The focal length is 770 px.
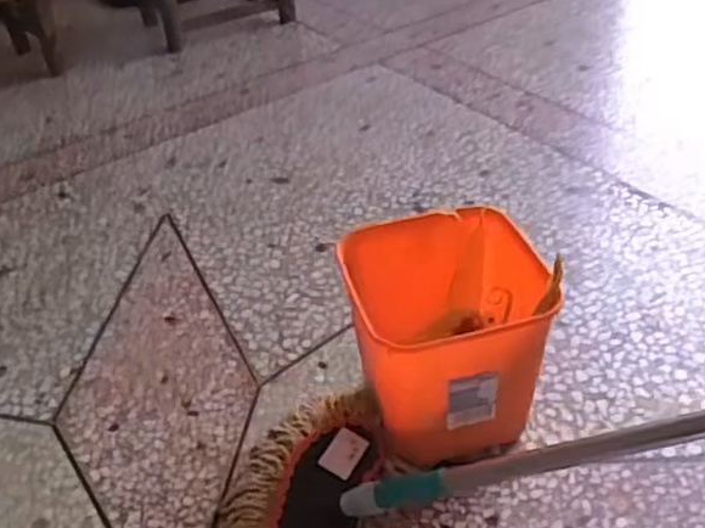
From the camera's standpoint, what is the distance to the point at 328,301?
125.4cm

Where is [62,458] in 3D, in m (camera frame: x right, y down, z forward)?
(-0.385, 0.258, 1.032)

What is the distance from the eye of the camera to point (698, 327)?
1154 millimetres

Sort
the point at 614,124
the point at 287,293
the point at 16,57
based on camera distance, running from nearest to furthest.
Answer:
the point at 287,293, the point at 614,124, the point at 16,57

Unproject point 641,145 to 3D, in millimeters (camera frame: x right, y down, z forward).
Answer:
(591, -243, 1567)

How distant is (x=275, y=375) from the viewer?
3.702ft

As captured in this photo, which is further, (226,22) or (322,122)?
(226,22)

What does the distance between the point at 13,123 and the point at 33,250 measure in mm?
604

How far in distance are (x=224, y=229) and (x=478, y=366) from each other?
2.372ft

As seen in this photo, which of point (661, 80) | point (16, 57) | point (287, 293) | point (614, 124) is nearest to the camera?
point (287, 293)

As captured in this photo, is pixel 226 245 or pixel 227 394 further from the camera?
pixel 226 245

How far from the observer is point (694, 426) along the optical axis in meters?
0.687

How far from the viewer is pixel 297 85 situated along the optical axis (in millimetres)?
1872

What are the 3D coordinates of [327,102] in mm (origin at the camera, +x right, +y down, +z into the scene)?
(-58, -376, 1796)

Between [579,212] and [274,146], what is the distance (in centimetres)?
68.4

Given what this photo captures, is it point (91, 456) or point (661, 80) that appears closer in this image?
point (91, 456)

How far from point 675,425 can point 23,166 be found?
4.794 ft

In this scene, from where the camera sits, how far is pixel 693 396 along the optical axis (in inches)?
41.34

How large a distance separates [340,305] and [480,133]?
2.065 ft

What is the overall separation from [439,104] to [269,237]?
1.900ft

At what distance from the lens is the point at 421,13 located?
2.193 metres

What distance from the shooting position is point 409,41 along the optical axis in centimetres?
205.2

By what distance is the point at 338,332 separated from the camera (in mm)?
1196
